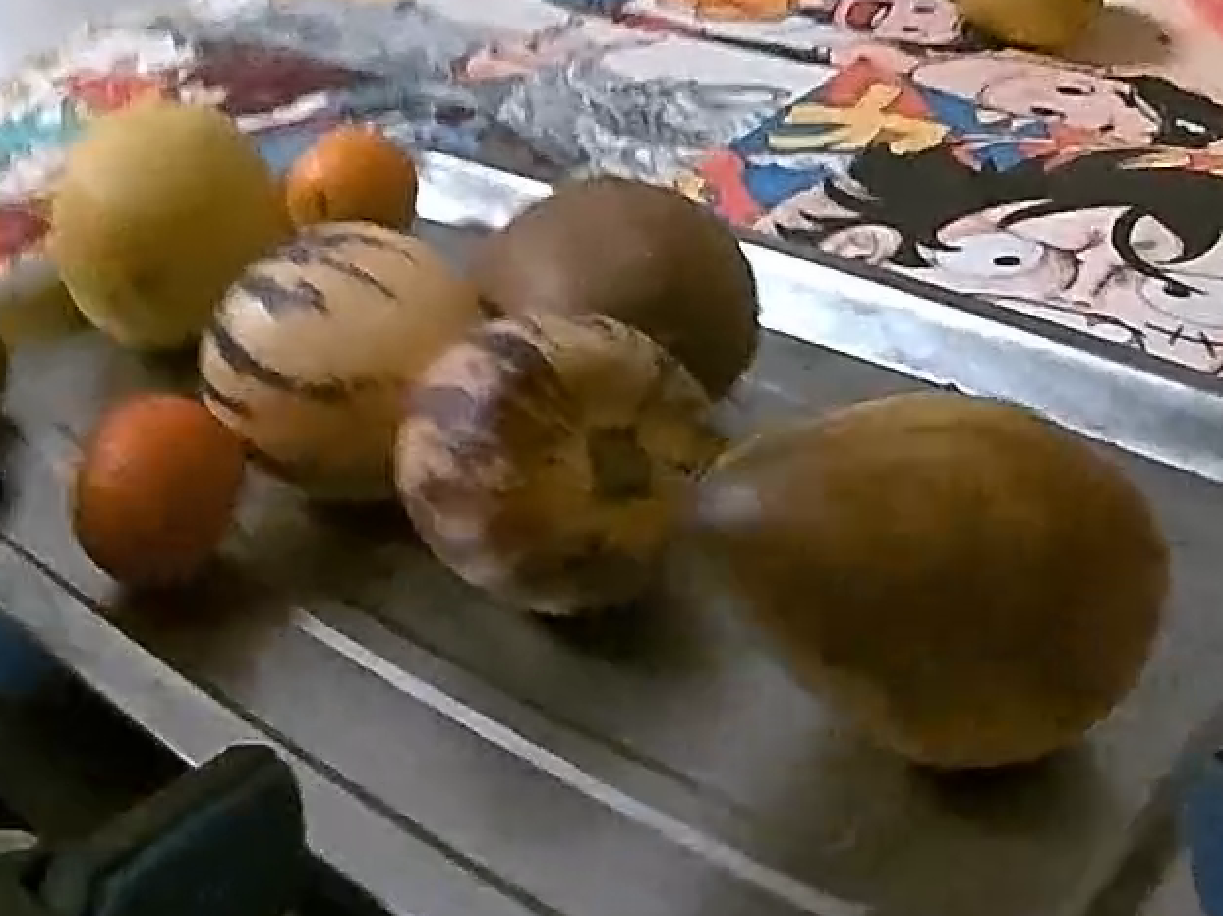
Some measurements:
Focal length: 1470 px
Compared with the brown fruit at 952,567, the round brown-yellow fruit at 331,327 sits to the left in the photo.
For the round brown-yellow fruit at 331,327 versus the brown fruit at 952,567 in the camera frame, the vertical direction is up.
